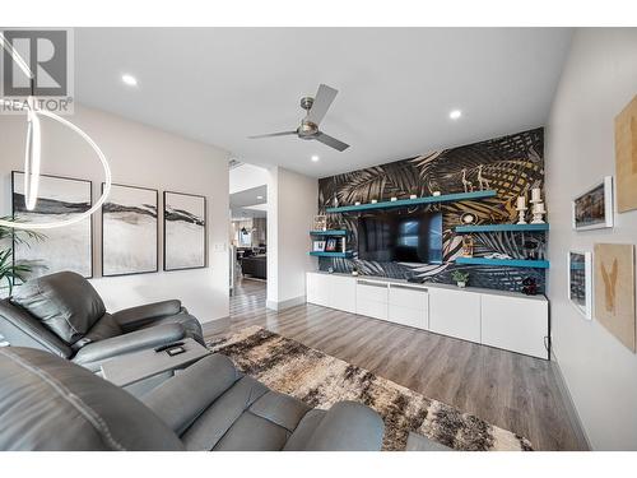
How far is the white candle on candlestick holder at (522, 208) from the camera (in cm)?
272.5
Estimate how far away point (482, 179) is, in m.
3.148
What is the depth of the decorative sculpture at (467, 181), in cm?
327.3
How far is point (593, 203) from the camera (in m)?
1.247
